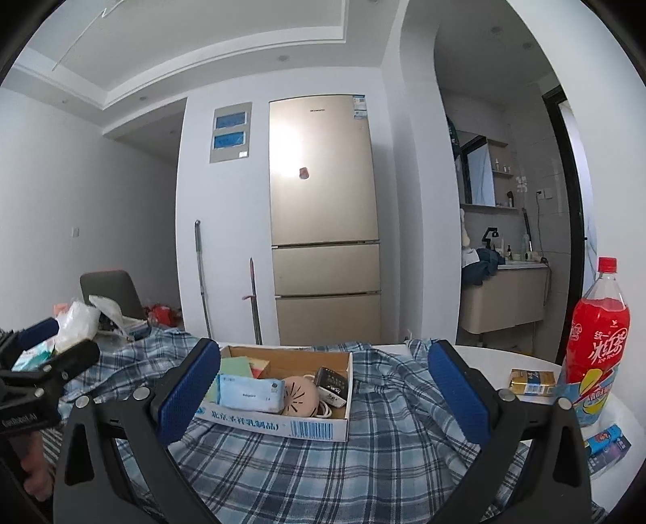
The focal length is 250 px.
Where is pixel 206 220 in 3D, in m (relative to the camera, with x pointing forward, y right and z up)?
(1.710, -0.874, 0.368)

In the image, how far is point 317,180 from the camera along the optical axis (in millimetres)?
1155

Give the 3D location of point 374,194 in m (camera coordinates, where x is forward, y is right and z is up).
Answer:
(1.149, 0.253, 0.365)

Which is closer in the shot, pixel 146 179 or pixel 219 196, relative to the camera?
pixel 219 196

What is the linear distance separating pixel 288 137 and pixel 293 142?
45 mm

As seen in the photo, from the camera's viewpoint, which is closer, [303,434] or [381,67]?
[303,434]

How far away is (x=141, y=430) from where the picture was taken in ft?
0.15

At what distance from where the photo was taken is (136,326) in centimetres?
53.2

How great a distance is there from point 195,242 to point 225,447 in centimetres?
177.8

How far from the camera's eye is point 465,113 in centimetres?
152.7

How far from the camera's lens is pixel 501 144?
1515 mm

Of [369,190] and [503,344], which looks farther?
[503,344]

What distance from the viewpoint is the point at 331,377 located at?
348 mm

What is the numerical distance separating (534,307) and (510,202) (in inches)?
35.14

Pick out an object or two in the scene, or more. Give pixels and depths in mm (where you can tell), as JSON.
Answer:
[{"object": "red drink bottle", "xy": [598, 343]}, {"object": "small yellow box", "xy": [531, 381]}, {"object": "white table", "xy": [505, 359], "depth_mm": 375}]

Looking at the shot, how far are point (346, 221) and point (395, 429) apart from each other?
1.01 m

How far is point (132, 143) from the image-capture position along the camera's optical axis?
2206 mm

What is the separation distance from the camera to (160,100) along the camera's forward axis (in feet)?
5.25
